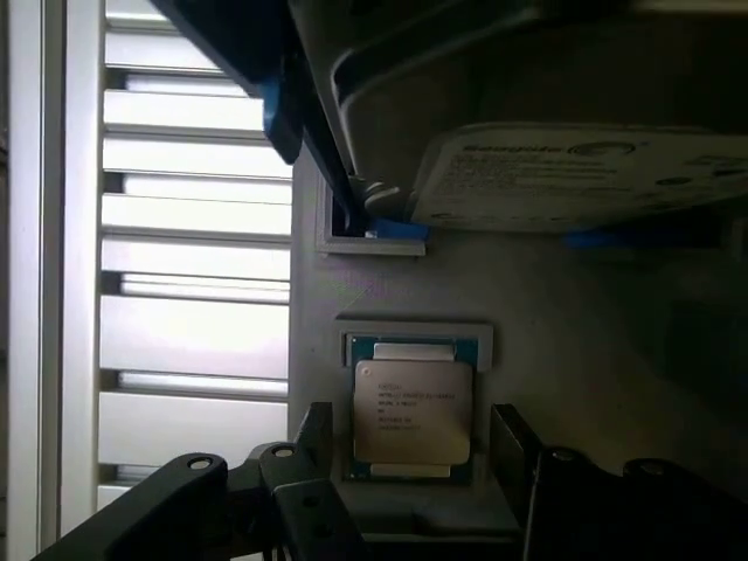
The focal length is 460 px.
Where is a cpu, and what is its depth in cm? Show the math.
Position in the image: (414, 403)
Edges: (408, 479), (412, 340)
Span in the image = sqrt((412 - 408)^2 + (479 - 340)^2) = 139 px
True span ≈ 5.1 cm
Distance from the camera = focal length * true span / span in the image = 460 * 5.1 / 139 = 16.9 cm
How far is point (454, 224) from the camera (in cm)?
15.1
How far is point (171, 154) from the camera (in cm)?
18.0
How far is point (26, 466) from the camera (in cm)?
18.6
